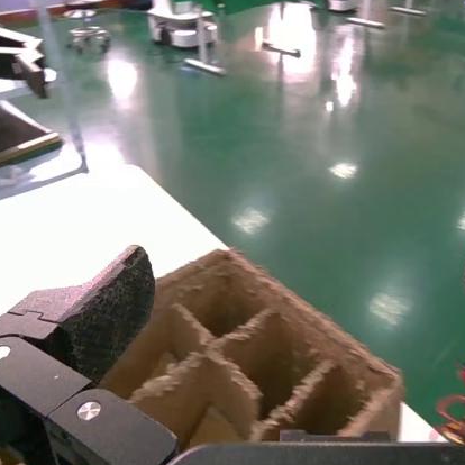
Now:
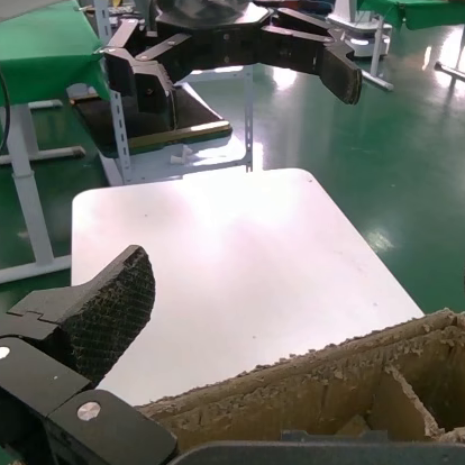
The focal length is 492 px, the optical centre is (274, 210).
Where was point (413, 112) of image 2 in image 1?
[251, 92]
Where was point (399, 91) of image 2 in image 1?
[233, 74]
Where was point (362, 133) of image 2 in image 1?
[203, 120]
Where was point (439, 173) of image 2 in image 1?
[280, 144]
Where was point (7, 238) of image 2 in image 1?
out of view
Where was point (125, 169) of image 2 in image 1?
out of view
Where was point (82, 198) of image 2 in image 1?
out of view
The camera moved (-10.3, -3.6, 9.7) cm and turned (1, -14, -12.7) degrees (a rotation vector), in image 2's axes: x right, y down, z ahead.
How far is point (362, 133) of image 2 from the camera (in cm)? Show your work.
Same point in image 1: (203, 120)
Lens distortion: small
Corrected for the turn = (203, 120) rotated by (-1, 14, 12.7) degrees = (343, 129)
Parallax in x = 343 − 362 = -19 px
Pixels from centre = 343 − 274 = 69 px
Depth = (focal length × move right − pixels from centre × move ahead) ÷ parallax = (492 × (-10.3) − 69 × 9.7) ÷ (-19) = (-5067.6 − 669.3) ÷ (-19) = -5736.9 ÷ (-19) = 301.9 cm
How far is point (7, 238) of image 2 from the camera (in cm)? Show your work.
Same point in image 1: out of view, so can't triangulate
Depth by eye ≈ 188.0 cm
